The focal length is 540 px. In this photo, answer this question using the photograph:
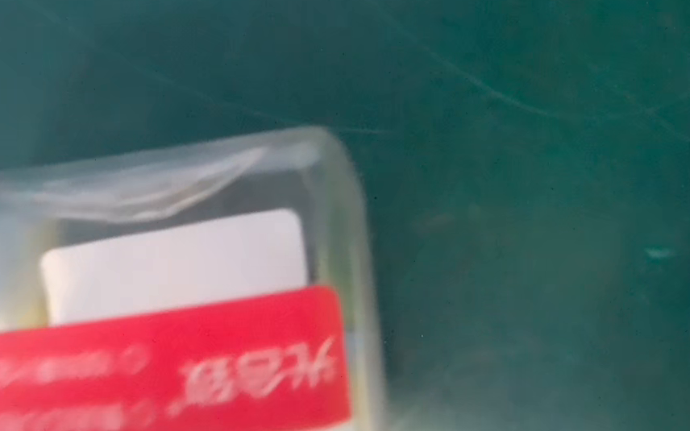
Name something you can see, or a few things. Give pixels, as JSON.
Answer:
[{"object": "small clear square plastic bottle", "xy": [169, 377]}]

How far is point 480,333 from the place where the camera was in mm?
125

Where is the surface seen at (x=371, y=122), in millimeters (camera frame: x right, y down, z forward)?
(4, -17, 114)

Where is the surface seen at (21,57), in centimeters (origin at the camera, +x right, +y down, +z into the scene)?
(-6.5, -2.9, 9.6)

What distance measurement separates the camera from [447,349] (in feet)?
0.41

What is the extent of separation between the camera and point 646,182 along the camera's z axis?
12.8cm

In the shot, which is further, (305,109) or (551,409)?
(551,409)

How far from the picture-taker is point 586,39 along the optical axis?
12.1 cm

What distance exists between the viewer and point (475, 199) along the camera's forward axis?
12.1cm

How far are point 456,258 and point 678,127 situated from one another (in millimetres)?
50

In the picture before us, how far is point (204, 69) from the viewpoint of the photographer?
105mm

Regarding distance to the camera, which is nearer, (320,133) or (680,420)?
(320,133)

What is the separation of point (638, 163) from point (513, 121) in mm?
27

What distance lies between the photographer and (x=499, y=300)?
0.410ft

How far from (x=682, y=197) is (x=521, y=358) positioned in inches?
1.74

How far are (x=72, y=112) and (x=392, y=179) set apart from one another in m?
0.07

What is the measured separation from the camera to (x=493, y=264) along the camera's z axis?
4.87 inches
